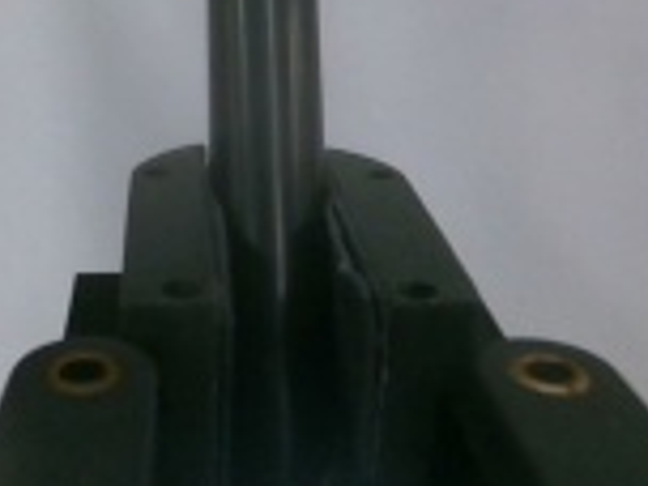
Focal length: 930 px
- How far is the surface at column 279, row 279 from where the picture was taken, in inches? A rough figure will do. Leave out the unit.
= 3
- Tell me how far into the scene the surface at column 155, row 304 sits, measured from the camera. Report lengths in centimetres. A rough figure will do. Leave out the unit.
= 7
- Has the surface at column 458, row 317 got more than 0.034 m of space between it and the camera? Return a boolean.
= true
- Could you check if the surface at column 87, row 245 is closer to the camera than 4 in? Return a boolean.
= false
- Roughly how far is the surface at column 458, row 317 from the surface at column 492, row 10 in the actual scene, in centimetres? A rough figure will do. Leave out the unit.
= 15
